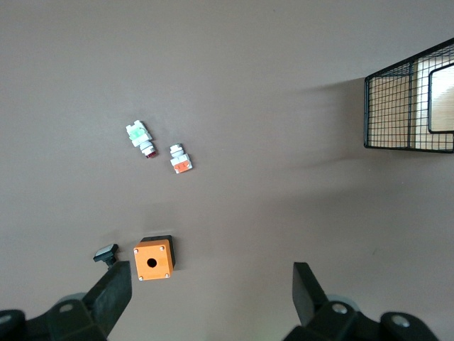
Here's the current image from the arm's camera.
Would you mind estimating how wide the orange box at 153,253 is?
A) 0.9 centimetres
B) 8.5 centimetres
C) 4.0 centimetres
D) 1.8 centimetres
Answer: B
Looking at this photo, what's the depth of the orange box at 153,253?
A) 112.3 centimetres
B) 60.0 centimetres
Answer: B
